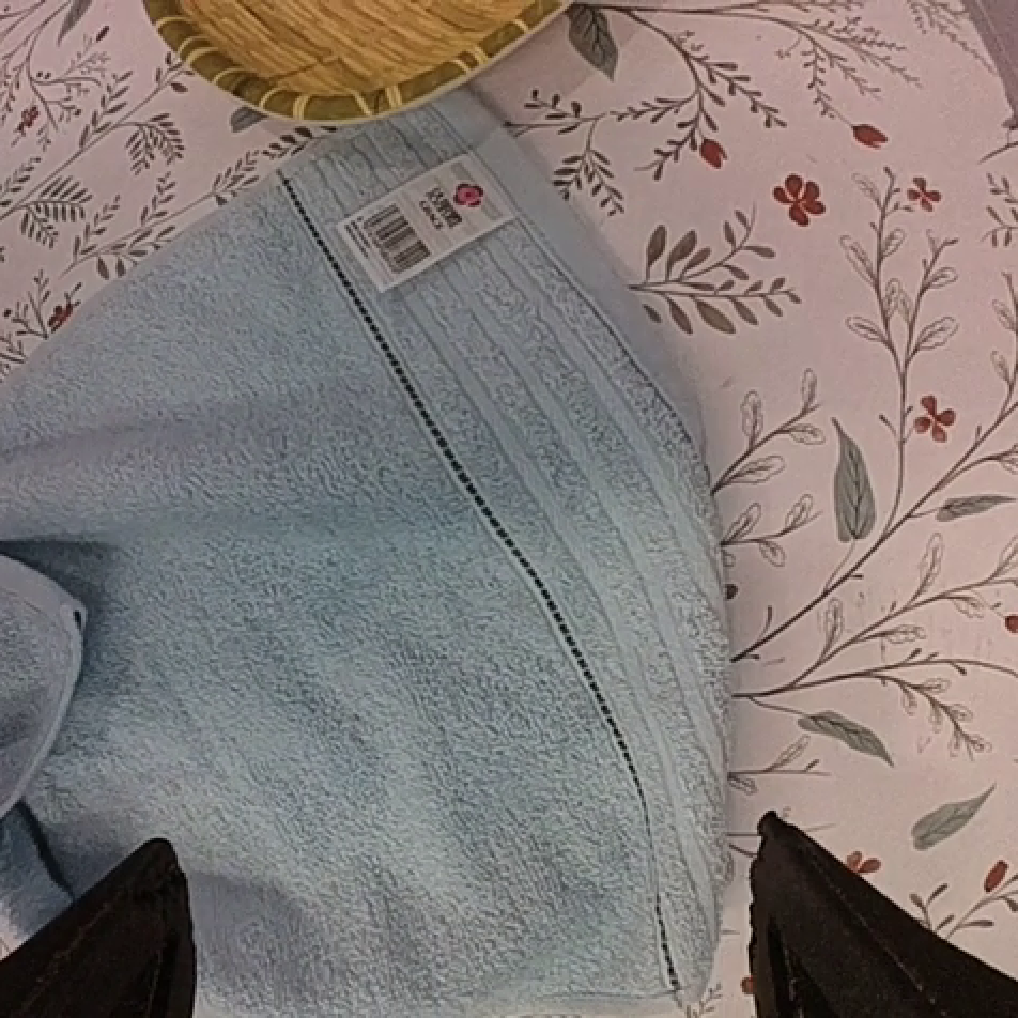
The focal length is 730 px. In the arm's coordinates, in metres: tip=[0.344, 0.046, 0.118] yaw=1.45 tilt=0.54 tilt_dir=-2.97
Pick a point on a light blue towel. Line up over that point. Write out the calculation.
Light blue towel: pixel (379, 540)
Spot straight below the gripper: (536, 718)
Gap right in the picture ≈ -0.045 m
Gap up in the picture ≈ 0.052 m
Picture right, in the arm's axes = (cos(yaw), sin(yaw)) = (cos(1.45), sin(1.45)) = (0.121, 0.993)
Picture up, in the arm's axes = (-sin(yaw), cos(yaw)) = (-0.993, 0.121)
Move = gap right × picture right + gap up × picture up = -0.045 × (0.121, 0.993) + 0.052 × (-0.993, 0.121) = (-0.057, -0.038) m
New position = tip + move = (0.344, 0.046) + (-0.057, -0.038) = (0.287, 0.008) m
Length of the move = √((-0.057)² + (-0.038)²) = 0.069 m
Lined up before moving (within 0.02 m)? 0.069 ≥ 0.02, so no
